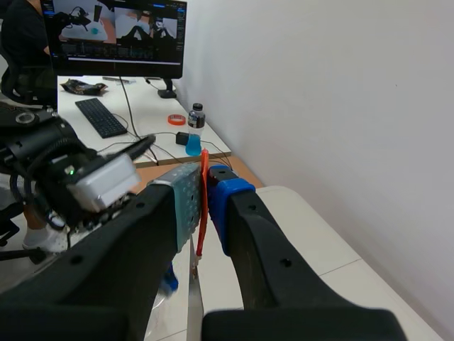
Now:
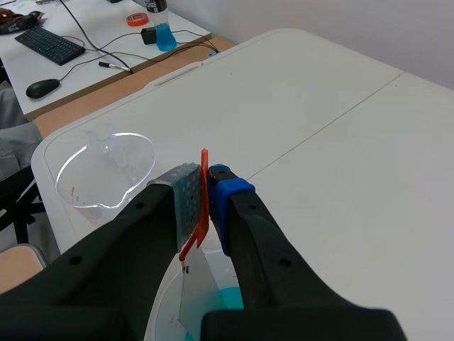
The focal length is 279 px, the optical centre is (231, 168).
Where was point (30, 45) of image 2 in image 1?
[84, 113]
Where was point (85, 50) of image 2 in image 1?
[127, 132]
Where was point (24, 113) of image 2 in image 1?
hidden
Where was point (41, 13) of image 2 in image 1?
[105, 86]
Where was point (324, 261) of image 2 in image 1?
out of view
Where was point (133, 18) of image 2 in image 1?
[173, 117]
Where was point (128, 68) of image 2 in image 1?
[155, 160]
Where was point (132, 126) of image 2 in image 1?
hidden
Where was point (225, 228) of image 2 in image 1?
on the gripper
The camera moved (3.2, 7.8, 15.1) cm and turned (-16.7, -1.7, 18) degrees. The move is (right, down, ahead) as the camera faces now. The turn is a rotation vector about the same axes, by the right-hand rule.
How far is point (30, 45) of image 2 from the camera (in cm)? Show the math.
In image 1: (84, 113)
Lens distortion: small
Without the rotation = (84, 113) rotated by (16.7, 1.7, -18) degrees = (60, 77)
Shift in y = 77 − 45 = 32 px
Pixels from centre = 77 − 168 = -91 px
Depth = (focal length × move down − pixels from centre × move ahead) / shift = (279 × 7.8 − (-91) × 15.1) / 32 = (2176.2 − (-1374.1)) / 32 = 3550.3 / 32 = 110.9 cm
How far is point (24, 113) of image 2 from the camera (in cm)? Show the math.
In image 1: hidden, so can't triangulate
Estimated depth ≈ 82.6 cm
